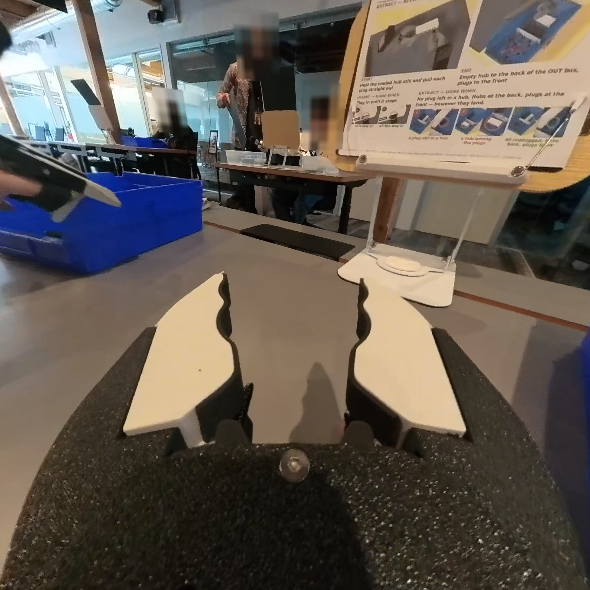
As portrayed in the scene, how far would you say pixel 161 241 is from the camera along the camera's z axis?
1.499ft

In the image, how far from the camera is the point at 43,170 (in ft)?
0.78

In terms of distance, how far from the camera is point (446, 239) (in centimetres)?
328.4

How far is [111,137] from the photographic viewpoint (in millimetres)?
3026

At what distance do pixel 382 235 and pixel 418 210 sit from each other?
4.595ft

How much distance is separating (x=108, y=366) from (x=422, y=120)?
47.3 centimetres

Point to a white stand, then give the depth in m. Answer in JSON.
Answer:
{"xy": [399, 281], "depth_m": 0.391}

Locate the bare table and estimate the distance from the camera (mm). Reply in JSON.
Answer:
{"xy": [287, 319], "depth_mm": 287}

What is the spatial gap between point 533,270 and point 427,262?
2940mm

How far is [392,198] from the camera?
7.502 feet

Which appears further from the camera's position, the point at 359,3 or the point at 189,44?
the point at 189,44

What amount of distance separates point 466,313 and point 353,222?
3.68 meters

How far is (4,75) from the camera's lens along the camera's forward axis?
4872mm

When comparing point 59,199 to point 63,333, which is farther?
point 59,199

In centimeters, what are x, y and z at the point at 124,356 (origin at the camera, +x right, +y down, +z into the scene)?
(-5.3, 1.9, 7.6)

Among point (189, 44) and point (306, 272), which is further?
point (189, 44)

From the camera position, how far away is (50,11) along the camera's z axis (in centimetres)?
427.2

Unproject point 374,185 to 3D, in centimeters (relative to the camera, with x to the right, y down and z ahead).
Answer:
(114.2, -158.6, 357.3)

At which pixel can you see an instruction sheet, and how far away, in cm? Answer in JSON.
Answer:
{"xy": [463, 80], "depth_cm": 31.9}

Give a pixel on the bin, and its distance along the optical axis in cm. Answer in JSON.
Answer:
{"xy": [127, 230], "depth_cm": 38.7}

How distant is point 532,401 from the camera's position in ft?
0.69
